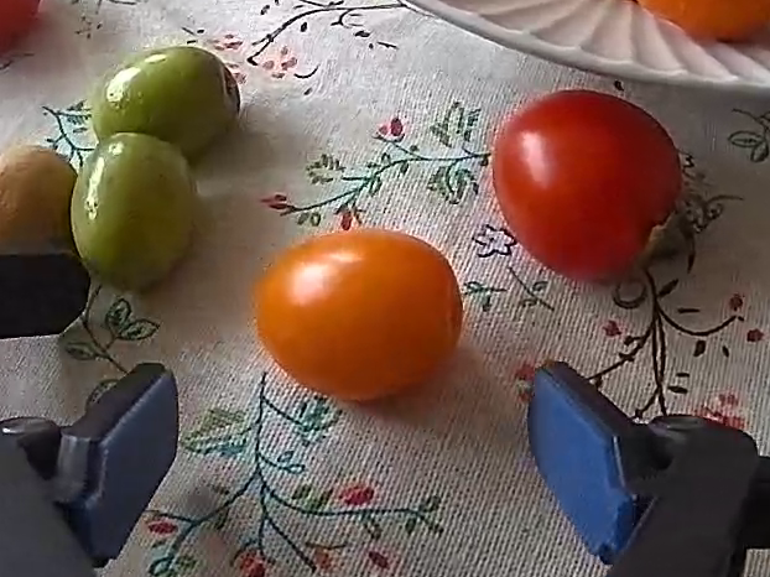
> Report the point-to-point distance between the small red tomato at (587,172) and the green fruit at (133,212).
9 centimeters
> How wide is the green fruit at (133,212), for grasping purposes?
3 centimeters
> The small red tomato at (587,172) width?
4 centimeters
> distance from camera to the small red tomato at (587,172)?
16 centimeters
> So how far away from us is the green fruit at (133,212) in this picture?
18 centimeters
